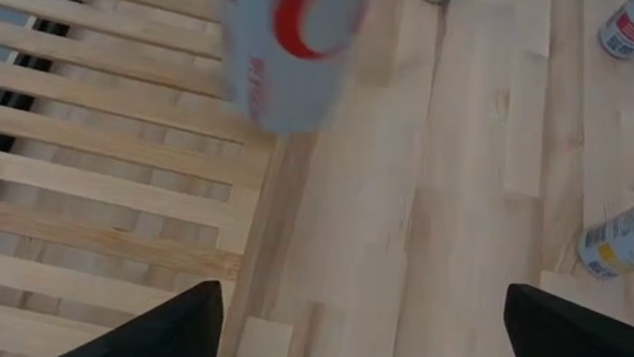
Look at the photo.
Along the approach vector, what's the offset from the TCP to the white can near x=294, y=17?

86 millimeters.

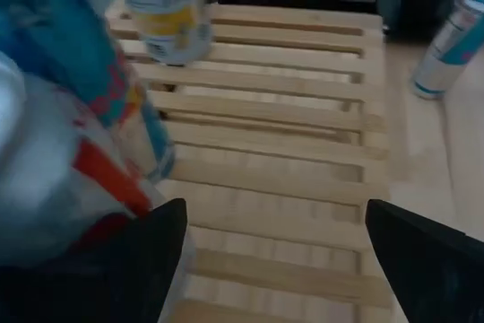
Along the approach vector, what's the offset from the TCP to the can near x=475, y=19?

242 millimeters.

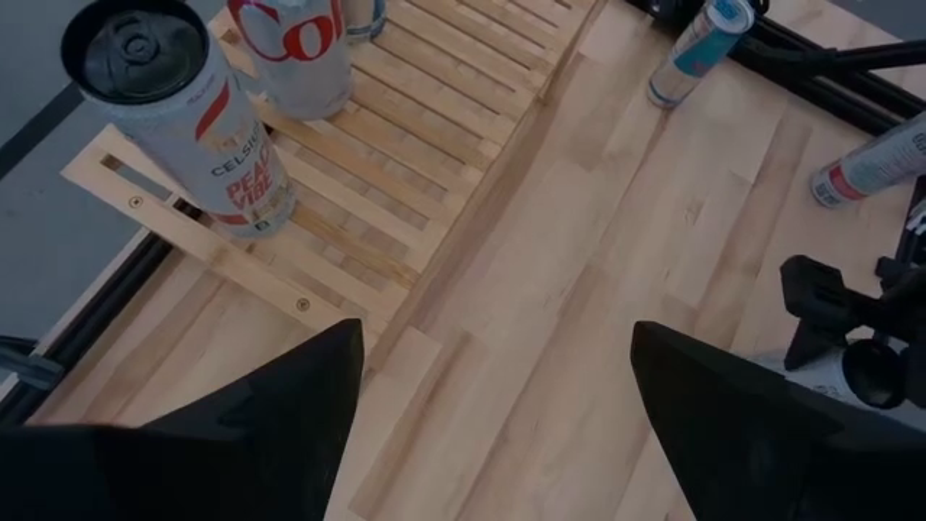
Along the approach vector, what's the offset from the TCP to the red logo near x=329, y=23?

214 millimeters.

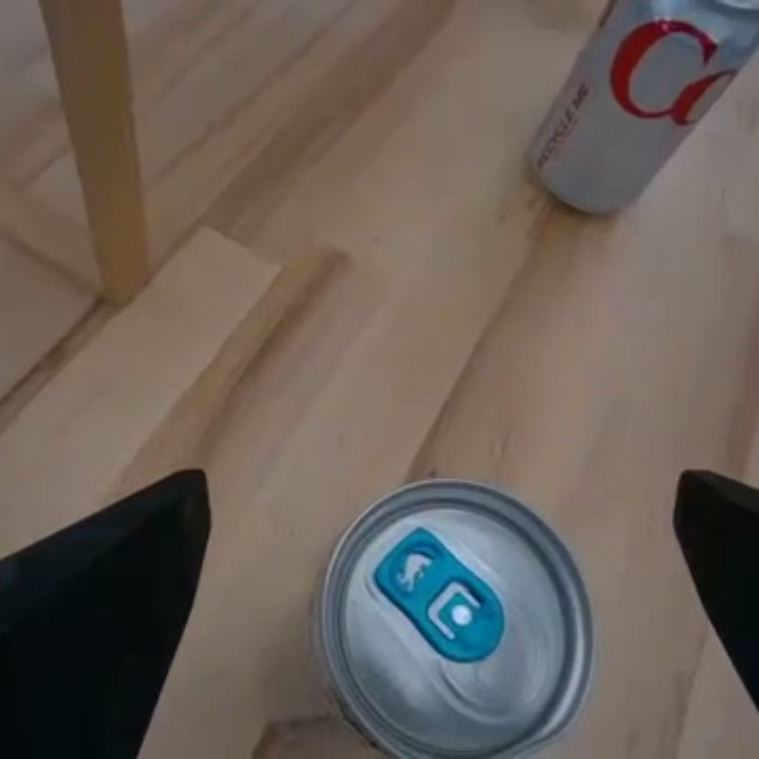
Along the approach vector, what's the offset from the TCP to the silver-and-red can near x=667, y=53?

213 millimeters.

